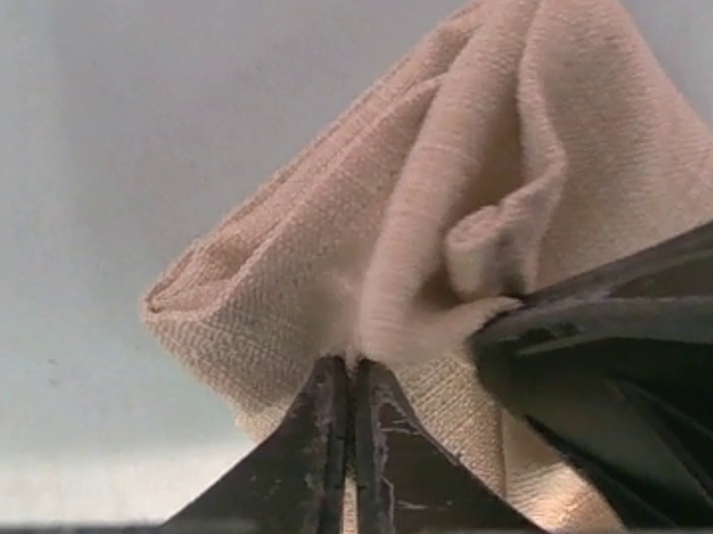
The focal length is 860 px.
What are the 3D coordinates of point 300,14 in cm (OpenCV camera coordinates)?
(-0.9, -4.3, 14.6)

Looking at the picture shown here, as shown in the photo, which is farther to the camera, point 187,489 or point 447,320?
point 187,489

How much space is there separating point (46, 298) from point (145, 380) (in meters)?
0.022

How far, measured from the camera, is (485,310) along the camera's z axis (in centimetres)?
13.3

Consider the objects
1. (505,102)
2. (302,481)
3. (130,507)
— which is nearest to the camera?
(302,481)

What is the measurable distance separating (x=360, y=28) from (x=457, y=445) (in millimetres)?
74

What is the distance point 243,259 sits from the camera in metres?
0.145

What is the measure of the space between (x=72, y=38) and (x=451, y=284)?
2.94 inches

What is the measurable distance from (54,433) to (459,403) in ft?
0.237

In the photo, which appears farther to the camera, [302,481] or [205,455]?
[205,455]

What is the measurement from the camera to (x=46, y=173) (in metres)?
0.145

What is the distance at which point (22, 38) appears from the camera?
0.463 ft

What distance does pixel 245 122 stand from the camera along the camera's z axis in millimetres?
147

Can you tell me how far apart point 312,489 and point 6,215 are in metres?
0.086

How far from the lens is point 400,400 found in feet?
0.393

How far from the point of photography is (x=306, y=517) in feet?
0.260

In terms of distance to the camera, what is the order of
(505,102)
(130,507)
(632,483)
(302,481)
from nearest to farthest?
(302,481) → (632,483) → (505,102) → (130,507)

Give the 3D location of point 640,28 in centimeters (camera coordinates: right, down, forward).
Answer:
(5.1, -4.3, 15.2)

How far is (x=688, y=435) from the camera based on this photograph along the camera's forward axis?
9.3 centimetres

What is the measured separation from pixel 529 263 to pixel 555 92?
0.027 metres

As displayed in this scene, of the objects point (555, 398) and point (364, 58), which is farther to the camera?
point (364, 58)

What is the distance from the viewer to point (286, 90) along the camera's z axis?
14.7 centimetres

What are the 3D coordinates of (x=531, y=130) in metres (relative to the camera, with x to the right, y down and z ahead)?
(0.027, -0.021, 0.132)
